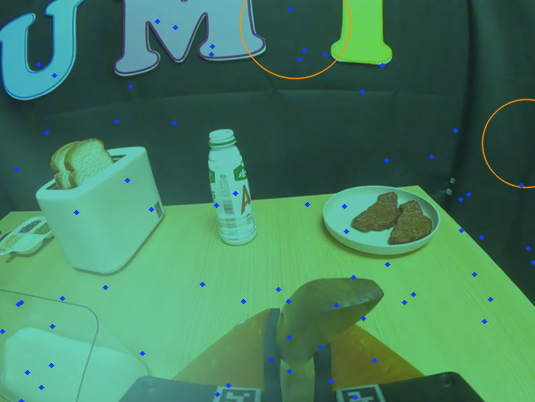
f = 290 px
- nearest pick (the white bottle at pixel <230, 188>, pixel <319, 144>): The white bottle at pixel <230, 188>
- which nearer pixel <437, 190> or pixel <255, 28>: Pixel <255, 28>
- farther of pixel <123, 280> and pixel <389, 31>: Pixel <389, 31>
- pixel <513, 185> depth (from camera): 0.561 m
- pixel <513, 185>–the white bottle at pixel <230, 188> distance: 0.724 m
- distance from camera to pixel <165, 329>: 0.305 m
